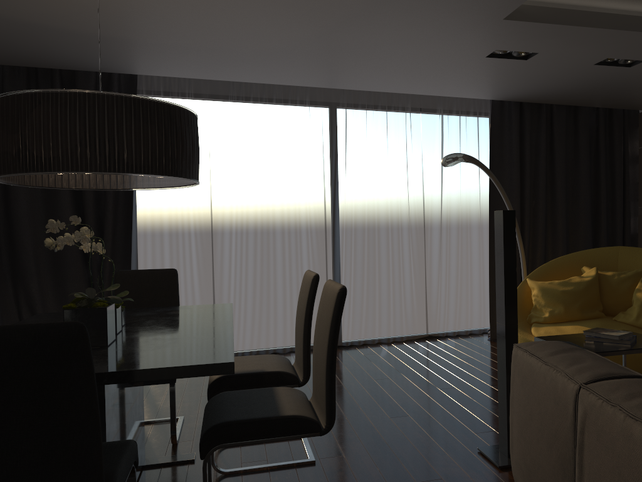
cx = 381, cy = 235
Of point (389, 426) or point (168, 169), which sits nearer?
point (168, 169)

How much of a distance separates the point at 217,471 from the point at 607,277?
3241 mm

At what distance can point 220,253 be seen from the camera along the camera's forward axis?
17.1ft

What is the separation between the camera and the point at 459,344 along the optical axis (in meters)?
5.67

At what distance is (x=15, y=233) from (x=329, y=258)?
2673mm

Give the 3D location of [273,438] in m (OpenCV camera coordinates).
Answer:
(-0.41, 0.76, 2.07)

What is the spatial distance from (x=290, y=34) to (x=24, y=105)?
1993 mm

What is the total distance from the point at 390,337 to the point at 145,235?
2.59 metres

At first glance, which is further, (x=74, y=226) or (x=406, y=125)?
(x=406, y=125)

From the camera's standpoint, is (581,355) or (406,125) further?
(406,125)

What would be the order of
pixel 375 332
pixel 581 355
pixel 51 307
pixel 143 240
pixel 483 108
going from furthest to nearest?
1. pixel 483 108
2. pixel 375 332
3. pixel 143 240
4. pixel 51 307
5. pixel 581 355

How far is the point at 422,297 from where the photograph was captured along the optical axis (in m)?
5.93

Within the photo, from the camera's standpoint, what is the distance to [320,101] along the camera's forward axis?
18.2ft

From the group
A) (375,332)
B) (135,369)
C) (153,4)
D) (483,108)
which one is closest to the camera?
(135,369)

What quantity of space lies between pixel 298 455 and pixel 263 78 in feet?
10.2

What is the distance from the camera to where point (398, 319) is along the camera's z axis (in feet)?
19.1

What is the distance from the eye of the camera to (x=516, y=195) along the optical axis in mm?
5868

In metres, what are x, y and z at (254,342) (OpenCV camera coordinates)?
(-1.22, 1.02, 5.28)

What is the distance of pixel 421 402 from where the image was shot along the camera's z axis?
3.77m

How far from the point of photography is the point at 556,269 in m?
4.82

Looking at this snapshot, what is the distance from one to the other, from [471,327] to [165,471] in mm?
4016

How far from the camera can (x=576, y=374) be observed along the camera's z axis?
1.93 meters

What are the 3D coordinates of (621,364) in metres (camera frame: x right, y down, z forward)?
(1.62, 0.87, 3.72)
